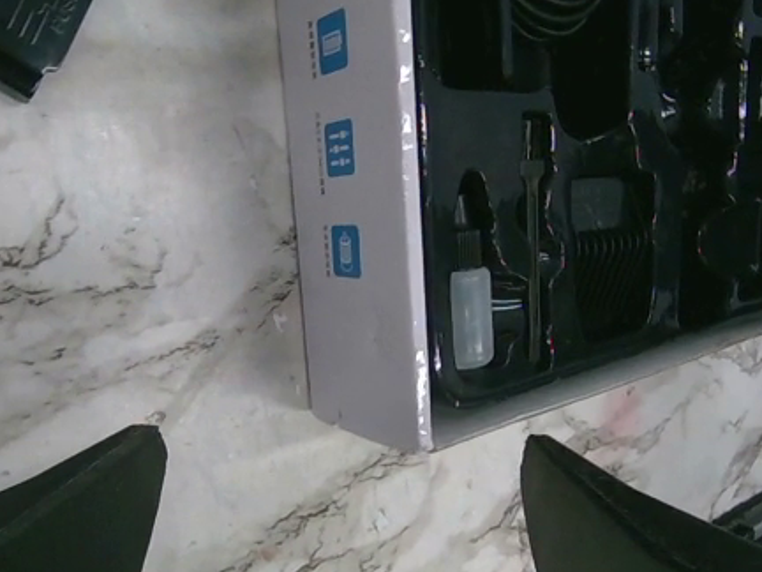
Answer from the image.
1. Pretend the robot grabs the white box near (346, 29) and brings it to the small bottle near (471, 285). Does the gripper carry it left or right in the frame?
Right.
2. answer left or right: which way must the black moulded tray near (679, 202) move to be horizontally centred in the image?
Left.
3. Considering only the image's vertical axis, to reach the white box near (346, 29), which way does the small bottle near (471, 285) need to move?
Up.
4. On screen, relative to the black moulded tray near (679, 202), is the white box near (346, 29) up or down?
Up.
